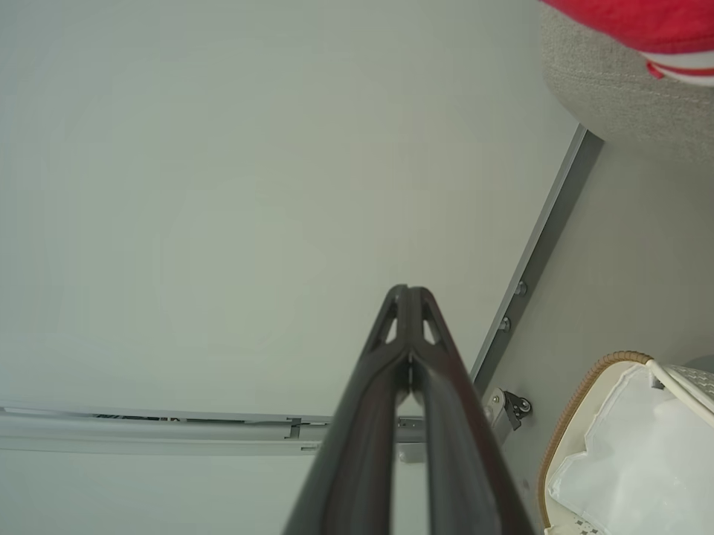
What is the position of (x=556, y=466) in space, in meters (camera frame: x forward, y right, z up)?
(0.462, 0.270, -0.270)

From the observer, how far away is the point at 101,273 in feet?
2.200

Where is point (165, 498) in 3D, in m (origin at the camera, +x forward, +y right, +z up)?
(0.675, -0.340, -0.414)

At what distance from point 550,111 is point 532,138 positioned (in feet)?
0.166

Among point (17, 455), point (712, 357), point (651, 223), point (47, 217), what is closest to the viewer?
point (712, 357)

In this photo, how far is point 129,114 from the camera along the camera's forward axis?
1.810ft

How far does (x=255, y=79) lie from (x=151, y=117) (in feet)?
0.533

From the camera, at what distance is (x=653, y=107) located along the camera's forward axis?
19.0 centimetres

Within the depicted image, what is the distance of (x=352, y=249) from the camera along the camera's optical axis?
0.678 meters

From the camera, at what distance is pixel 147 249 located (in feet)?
2.143

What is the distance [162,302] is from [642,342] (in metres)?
0.809

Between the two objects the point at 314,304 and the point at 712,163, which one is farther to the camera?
the point at 314,304

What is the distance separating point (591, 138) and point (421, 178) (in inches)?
13.40

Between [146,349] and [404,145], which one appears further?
[146,349]

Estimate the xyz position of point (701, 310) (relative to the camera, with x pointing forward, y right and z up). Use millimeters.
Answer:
(411, 440, -56)

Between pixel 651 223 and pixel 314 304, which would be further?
pixel 314 304

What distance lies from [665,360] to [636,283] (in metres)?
0.121

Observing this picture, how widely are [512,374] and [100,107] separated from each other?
91.1 centimetres

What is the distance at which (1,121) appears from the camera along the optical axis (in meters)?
0.543

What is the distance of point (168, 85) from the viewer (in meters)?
0.537

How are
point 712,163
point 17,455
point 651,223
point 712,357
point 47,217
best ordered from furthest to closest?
point 17,455
point 47,217
point 651,223
point 712,357
point 712,163

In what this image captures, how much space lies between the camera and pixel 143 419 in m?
0.836

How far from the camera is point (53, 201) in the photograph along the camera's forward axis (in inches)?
23.77
